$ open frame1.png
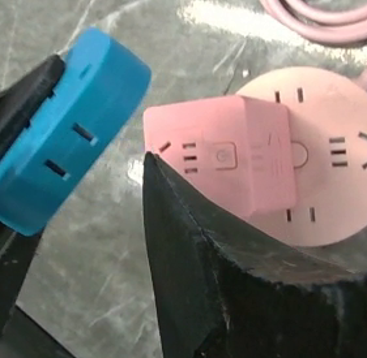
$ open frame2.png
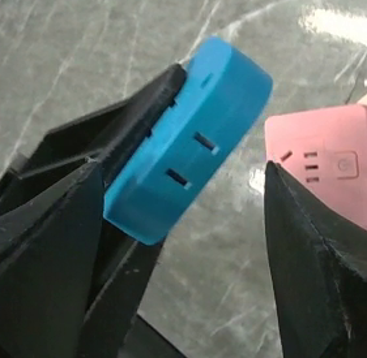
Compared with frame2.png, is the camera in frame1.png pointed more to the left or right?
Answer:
right
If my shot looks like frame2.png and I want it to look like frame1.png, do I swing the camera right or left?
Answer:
right
